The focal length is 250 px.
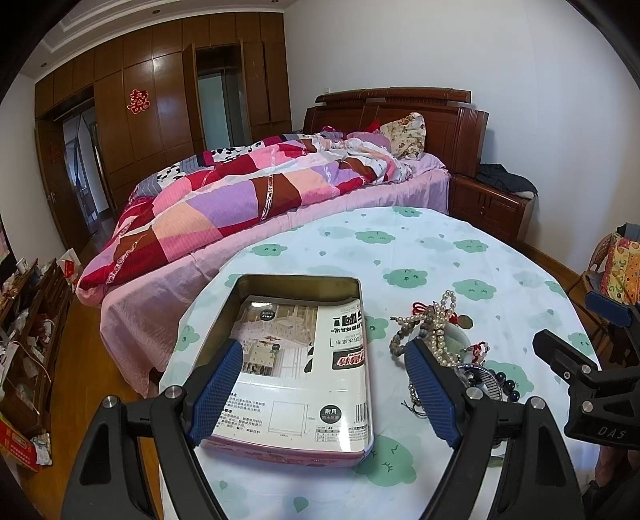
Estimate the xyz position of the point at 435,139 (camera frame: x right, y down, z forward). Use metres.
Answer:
(0.779, -0.938, 1.375)

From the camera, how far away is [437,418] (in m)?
0.07

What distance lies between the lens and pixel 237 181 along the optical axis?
0.93 meters

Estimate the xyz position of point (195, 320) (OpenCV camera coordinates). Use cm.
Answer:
(-16.7, 5.8, 29.0)

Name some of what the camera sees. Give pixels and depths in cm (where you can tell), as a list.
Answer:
- pink tin box [296,452]: 13.0 cm
- printed paper sheet [304,360]: 24.4 cm
- low shelf [28,320]

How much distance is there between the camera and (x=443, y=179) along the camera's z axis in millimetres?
1303

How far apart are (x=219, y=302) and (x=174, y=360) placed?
0.10 metres

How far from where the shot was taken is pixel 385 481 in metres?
0.14

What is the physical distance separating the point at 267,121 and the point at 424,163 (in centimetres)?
246.9

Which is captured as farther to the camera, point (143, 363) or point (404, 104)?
point (404, 104)

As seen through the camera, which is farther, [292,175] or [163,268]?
[292,175]

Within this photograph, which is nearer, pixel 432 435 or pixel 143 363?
pixel 432 435

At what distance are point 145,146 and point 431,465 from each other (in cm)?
340.1

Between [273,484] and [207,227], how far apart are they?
0.78 metres

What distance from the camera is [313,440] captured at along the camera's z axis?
0.17 metres

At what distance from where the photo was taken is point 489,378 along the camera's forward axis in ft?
0.59

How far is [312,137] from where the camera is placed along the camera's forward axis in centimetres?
155.1

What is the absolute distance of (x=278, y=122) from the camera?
2955mm
